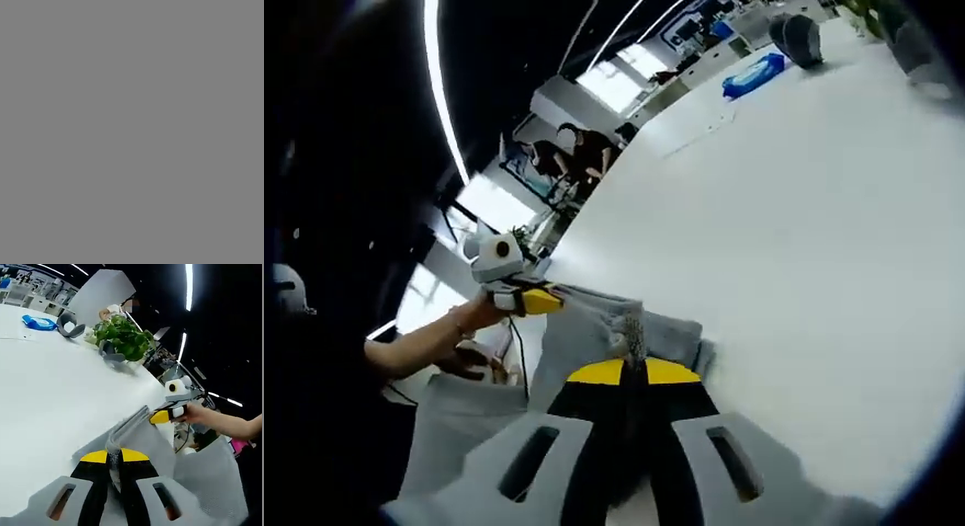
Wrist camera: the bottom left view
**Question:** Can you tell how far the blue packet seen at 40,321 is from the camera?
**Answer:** 30.3cm

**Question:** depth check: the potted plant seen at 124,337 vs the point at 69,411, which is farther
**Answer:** the potted plant seen at 124,337

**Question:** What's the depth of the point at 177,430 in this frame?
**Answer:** 208.0cm

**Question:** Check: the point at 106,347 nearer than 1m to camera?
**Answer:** yes

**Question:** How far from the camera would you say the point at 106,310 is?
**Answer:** 131.7cm

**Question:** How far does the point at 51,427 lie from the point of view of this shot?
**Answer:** 13.5cm

